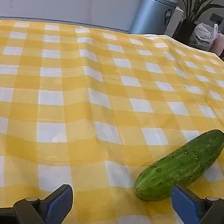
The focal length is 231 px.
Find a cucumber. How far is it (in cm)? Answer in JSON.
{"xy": [181, 165], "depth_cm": 20.6}
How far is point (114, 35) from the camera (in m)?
0.461
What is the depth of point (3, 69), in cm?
27.0
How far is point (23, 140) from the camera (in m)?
0.205
